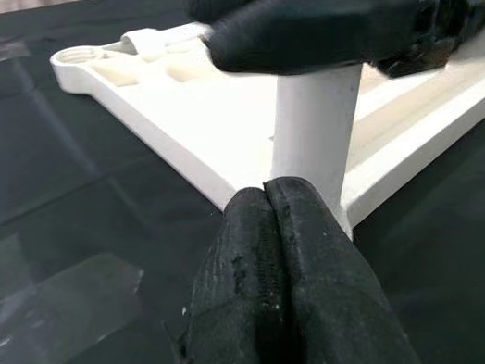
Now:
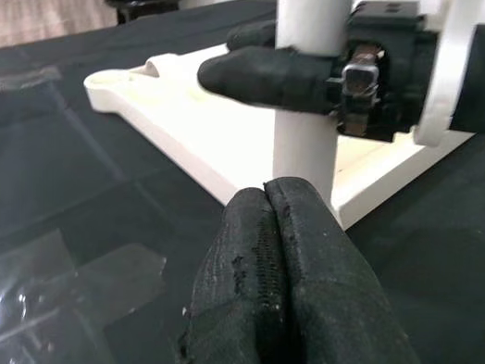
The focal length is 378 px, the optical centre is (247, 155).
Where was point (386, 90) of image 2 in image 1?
moved
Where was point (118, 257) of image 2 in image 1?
[86, 269]
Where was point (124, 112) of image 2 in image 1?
[97, 94]
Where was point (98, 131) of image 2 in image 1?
[68, 115]
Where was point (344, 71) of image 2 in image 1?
moved
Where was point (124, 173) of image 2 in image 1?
[96, 166]
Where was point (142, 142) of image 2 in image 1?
[118, 129]
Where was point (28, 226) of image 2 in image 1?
out of view
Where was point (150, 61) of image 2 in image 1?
[127, 36]
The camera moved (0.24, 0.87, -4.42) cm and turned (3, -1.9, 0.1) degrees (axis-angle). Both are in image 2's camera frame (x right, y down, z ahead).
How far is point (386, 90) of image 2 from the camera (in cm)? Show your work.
In image 1: it moved, so can't triangulate
Depth ≈ 16.2 cm
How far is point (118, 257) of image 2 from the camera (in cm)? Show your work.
In image 1: (86, 269)
Lens distortion: small
Corrected for the turn = (86, 269) rotated by (-3, 1.9, -0.1) degrees = (98, 290)
Shift in y = 290 - 257 = 33 px
Pixels from centre = 290 - 155 = 135 px
Depth = (focal length × move down - pixels from centre × move ahead) / shift = (378 × 0.87 - 135 × (-4.42)) / 33 = (328.86 - (-596.7)) / 33 = 925.56 / 33 = 28.0 cm
